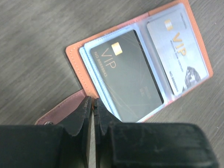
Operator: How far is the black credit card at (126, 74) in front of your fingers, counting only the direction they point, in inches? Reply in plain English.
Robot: The approach depth from the fingertips to the black credit card at (126, 74) is about 0.9 in.
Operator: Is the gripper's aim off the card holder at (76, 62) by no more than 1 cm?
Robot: nope
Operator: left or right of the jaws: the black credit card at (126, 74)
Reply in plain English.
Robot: With respect to the fingers, the black credit card at (126, 74) is located on the right.
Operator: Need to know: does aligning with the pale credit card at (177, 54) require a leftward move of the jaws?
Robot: nope
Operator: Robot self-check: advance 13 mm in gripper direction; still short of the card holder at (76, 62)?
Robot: yep
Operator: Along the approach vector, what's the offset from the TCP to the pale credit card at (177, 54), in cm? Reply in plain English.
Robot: The approach-axis offset between the TCP and the pale credit card at (177, 54) is 5.3 cm.
